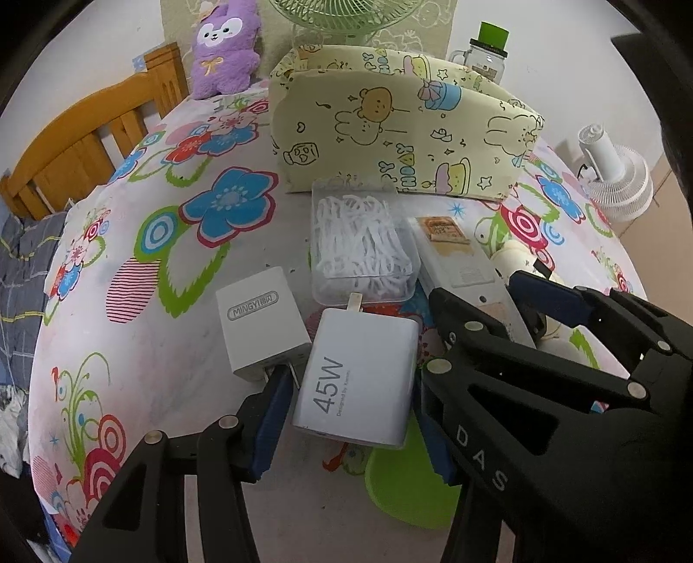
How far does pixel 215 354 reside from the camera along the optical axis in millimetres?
133

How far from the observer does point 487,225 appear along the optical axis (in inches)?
7.56

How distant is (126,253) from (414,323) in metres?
0.225

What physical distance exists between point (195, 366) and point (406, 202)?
186 mm

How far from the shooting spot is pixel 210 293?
150 millimetres

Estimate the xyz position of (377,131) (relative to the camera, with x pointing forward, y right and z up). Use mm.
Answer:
(142, 17, 108)

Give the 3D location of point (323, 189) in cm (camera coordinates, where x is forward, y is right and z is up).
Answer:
(17.2, -1.8, 7.9)

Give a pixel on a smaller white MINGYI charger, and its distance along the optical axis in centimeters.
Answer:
(259, 320), 11.7 centimeters

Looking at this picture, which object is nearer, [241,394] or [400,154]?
[241,394]

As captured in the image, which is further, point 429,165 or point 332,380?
point 429,165

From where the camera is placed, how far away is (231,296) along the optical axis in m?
0.124

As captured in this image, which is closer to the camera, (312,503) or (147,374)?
(312,503)

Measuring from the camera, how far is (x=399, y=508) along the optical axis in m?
0.096

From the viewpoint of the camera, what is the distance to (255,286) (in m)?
0.126

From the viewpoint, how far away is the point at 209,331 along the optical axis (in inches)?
5.46

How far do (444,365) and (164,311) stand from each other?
0.534ft

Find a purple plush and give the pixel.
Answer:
(226, 47)

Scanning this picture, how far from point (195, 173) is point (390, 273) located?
8.62 inches

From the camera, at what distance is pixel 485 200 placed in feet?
0.686
